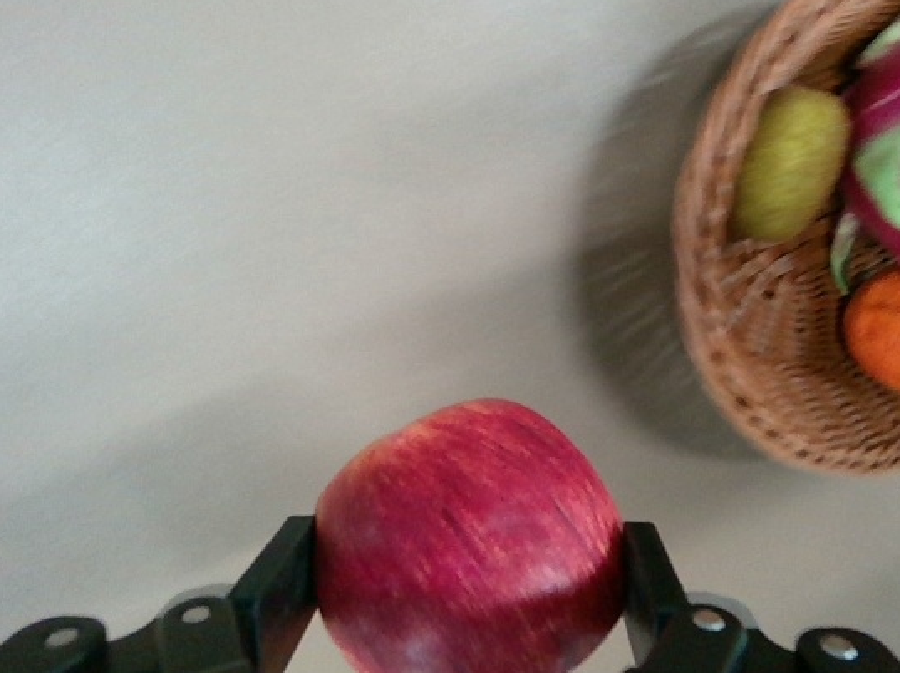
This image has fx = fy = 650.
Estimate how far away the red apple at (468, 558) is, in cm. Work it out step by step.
Real size ≈ 6.4 cm
Opposite edges: (343, 651), (591, 467)
Size in the image = sqrt((591 - 343)^2 + (651 - 467)^2) = 309 px
Depth = focal length * real size / size in the image = 650 * 6.4 / 309 = 13.5 cm
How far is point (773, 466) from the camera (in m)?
0.386
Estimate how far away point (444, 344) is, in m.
0.315
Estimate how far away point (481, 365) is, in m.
0.322
